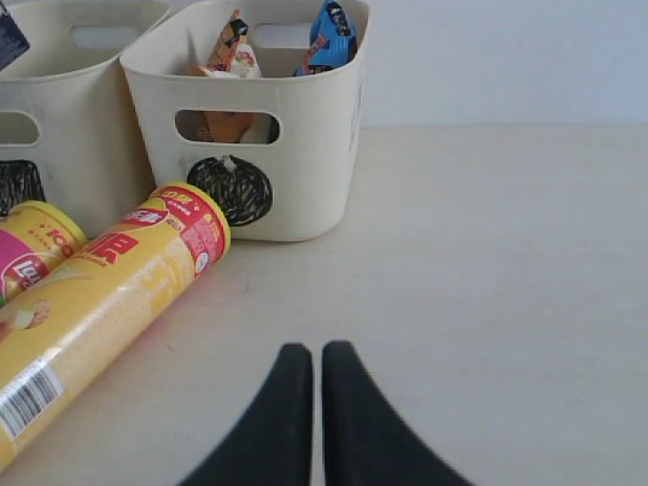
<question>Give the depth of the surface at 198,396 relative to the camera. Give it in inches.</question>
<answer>approximately 14.2in</answer>
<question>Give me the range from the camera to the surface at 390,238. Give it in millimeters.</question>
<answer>approximately 497mm</answer>
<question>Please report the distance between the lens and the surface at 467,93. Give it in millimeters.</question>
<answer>approximately 659mm</answer>
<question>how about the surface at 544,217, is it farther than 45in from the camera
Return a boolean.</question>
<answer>false</answer>
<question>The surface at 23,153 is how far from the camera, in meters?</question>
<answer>approximately 0.441m</answer>
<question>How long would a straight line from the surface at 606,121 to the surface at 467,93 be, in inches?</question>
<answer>approximately 6.3in</answer>
